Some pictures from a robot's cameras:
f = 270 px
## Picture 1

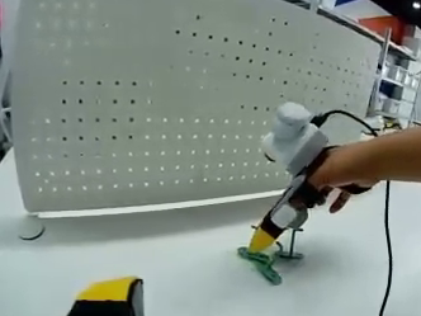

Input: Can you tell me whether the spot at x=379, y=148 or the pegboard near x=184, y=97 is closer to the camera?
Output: The spot at x=379, y=148.
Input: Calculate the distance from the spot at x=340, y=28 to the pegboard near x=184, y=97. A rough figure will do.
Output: Around 34 centimeters.
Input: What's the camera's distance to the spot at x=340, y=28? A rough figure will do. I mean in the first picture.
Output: Around 44 centimeters.
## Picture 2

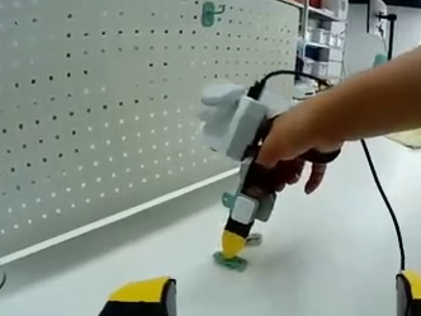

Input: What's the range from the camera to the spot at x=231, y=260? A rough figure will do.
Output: Around 32 centimeters.
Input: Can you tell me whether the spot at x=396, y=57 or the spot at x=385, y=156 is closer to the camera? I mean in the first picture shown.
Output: The spot at x=385, y=156.
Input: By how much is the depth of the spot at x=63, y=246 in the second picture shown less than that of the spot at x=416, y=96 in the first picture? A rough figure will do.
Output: 333 centimeters.
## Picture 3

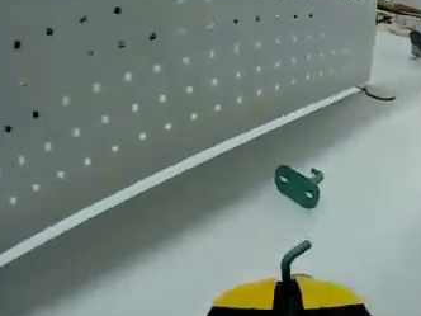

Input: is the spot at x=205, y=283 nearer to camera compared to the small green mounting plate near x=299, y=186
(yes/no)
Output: Yes.
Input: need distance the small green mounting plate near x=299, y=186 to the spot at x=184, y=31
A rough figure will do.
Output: Around 15 centimeters.
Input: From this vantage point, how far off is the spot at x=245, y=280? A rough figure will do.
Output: Around 15 centimeters.
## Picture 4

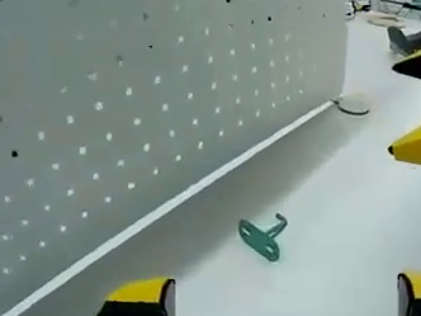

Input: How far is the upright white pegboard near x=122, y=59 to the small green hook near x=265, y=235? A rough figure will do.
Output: Around 17 centimeters.
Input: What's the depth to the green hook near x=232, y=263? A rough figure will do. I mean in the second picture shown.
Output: Around 32 centimeters.
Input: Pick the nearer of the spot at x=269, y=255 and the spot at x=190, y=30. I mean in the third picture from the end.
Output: The spot at x=269, y=255.
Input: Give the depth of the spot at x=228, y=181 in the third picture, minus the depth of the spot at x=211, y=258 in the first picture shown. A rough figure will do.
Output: -12 centimeters.
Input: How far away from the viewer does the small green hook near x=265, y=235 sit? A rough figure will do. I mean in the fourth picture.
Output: Around 19 centimeters.
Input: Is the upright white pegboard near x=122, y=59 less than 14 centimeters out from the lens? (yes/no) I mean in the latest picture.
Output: No.
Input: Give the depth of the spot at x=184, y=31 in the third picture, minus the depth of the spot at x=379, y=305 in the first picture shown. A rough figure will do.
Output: -6 centimeters.
